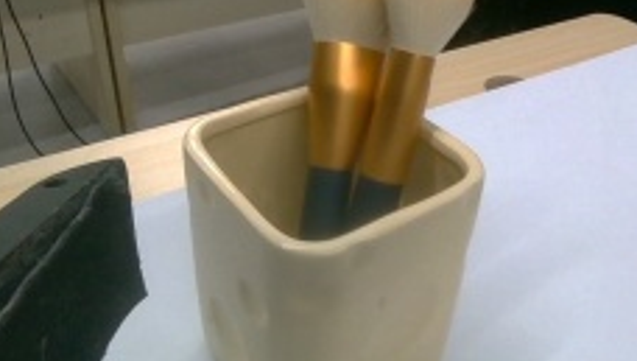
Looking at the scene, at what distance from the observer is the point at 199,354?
0.884ft

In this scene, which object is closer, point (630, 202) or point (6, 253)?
point (6, 253)

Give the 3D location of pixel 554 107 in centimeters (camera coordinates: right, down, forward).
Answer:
(18.1, -5.6, 45.0)

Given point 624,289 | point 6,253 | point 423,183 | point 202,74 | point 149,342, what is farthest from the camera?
point 202,74

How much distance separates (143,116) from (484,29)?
3.024ft

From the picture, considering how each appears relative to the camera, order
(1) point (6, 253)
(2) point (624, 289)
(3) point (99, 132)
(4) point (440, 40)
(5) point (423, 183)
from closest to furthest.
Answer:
(1) point (6, 253), (4) point (440, 40), (5) point (423, 183), (2) point (624, 289), (3) point (99, 132)

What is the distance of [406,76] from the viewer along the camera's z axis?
0.661ft

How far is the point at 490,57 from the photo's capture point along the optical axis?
0.559 metres

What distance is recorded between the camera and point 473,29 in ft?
4.833

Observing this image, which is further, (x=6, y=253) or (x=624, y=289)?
(x=624, y=289)

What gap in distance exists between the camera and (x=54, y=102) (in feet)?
5.015

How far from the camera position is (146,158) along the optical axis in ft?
1.363

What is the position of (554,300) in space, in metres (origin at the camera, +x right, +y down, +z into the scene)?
(0.117, 0.059, 0.297)

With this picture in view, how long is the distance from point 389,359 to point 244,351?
5.1 cm

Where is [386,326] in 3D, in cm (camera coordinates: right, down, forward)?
(2.3, 4.7, 20.0)

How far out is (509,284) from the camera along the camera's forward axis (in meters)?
0.306

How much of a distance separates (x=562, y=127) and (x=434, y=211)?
28.7 centimetres

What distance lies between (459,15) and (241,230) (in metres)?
0.098

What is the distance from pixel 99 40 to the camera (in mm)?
1413

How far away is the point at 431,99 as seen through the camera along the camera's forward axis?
1.608ft

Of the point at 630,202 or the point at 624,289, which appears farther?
the point at 630,202

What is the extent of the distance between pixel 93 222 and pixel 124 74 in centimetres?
150.9

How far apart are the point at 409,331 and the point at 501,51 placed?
427 millimetres
